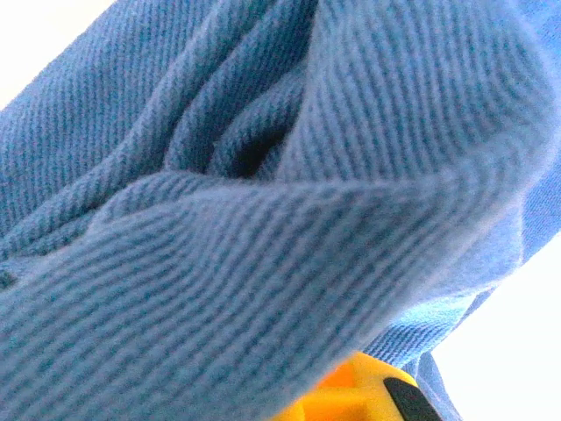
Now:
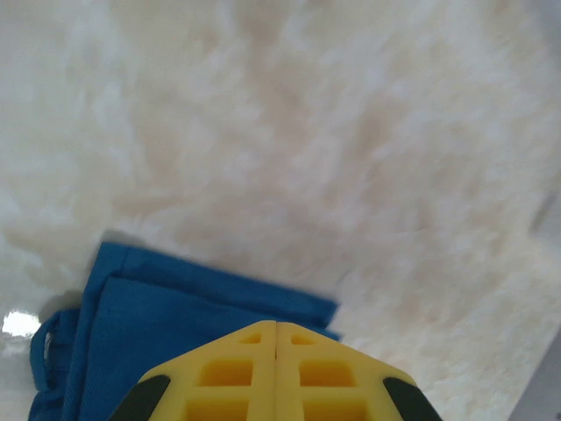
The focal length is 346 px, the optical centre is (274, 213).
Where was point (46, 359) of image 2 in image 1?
out of view
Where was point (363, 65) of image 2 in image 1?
out of view
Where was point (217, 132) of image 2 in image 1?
out of view
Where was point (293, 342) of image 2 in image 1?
on the gripper
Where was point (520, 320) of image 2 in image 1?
out of view
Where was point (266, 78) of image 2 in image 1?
out of view
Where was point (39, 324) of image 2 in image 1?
out of view
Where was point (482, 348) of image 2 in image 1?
out of view
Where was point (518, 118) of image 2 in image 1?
out of view
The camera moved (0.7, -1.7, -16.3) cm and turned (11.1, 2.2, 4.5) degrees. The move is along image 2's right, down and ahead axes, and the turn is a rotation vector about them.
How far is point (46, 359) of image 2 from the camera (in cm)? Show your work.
Match in image 1: out of view, so can't triangulate
Estimated depth ~ 22.7 cm
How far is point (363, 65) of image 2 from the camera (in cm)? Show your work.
Match in image 1: out of view, so can't triangulate
Estimated depth ~ 28.1 cm
